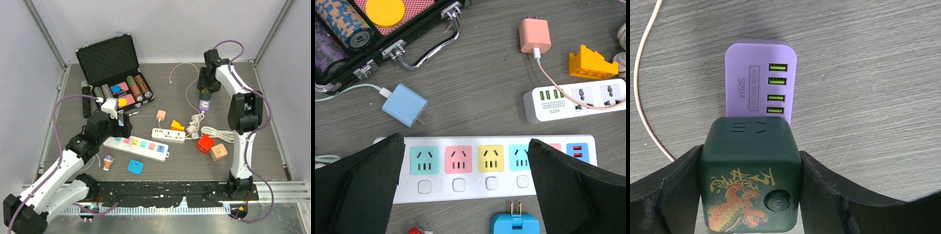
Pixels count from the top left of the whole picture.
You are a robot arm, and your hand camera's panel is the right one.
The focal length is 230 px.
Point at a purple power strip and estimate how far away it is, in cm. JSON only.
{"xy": [759, 79], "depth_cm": 15.6}
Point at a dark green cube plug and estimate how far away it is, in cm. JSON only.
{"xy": [750, 159], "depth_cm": 11.9}
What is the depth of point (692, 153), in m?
0.131
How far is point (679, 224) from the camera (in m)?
0.100
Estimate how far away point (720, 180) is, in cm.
12.1
